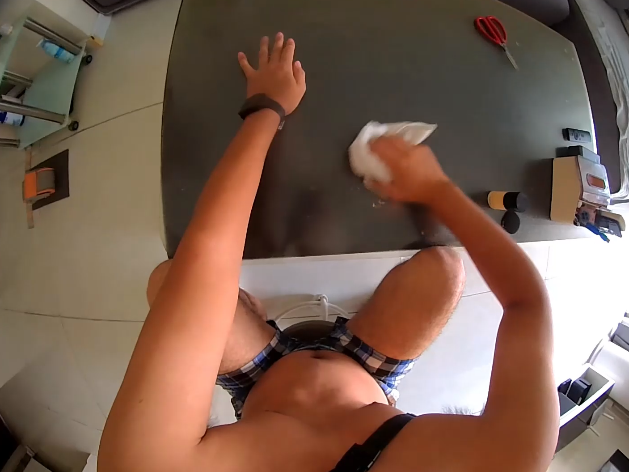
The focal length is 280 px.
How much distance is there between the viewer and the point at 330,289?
2.859 ft

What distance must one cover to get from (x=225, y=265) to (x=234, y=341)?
0.815ft

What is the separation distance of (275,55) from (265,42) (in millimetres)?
46

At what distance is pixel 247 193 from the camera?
33.3 cm

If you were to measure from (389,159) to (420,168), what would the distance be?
0.05 m

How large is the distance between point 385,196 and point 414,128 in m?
0.15

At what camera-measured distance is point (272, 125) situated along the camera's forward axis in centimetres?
39.3

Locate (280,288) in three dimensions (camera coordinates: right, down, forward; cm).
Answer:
(-11.7, 17.7, 92.6)

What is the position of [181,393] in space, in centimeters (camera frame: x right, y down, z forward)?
(-11.4, 12.9, 18.3)

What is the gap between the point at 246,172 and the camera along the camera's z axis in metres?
0.33

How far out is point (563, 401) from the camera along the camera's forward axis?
0.84m

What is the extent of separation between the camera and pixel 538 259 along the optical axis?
95.9 centimetres

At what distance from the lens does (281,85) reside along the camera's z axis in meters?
0.41

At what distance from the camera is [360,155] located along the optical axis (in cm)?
43.3

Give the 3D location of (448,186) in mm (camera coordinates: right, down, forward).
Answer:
(210, -80, 394)

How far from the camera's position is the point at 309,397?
0.40 metres

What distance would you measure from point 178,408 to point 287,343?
445 millimetres

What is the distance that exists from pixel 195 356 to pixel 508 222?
618 millimetres
